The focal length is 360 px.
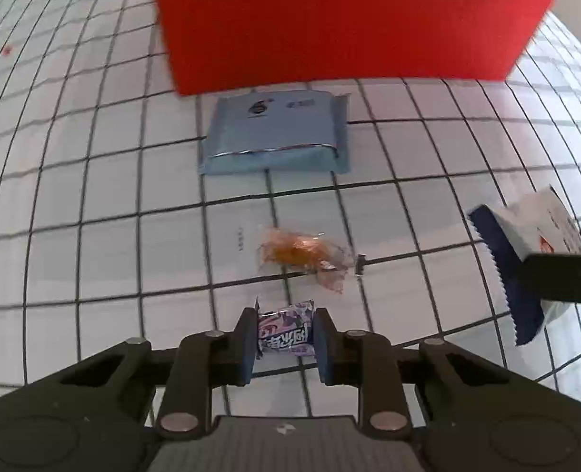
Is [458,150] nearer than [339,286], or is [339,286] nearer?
[339,286]

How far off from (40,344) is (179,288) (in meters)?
0.089

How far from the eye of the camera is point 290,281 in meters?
0.179

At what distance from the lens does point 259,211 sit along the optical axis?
0.194 m

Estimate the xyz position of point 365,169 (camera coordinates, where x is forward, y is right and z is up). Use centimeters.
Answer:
(21.0, 4.6, 4.0)

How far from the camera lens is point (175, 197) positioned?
19.4 centimetres

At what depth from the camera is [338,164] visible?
188mm

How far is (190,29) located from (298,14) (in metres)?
0.061

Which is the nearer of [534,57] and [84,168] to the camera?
[84,168]

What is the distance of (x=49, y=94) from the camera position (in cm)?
22.2

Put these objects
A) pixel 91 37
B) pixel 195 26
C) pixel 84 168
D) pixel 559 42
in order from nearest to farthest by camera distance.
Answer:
pixel 195 26 < pixel 84 168 < pixel 91 37 < pixel 559 42

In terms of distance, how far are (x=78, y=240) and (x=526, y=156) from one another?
0.316 metres

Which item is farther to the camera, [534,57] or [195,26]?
[534,57]

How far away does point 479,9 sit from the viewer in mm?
174

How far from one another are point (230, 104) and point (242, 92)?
21mm

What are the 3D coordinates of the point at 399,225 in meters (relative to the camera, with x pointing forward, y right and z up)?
(0.197, 0.062, 0.006)

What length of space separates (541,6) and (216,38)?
229 mm

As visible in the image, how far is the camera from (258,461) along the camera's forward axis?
0.050 meters

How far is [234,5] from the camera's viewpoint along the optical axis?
160 millimetres

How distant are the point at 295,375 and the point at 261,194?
0.098 metres

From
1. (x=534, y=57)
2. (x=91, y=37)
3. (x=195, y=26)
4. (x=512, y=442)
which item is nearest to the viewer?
(x=512, y=442)

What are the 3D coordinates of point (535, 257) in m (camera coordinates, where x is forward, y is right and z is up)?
(0.115, 0.095, -0.009)

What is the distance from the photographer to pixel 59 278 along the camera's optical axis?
0.169 meters
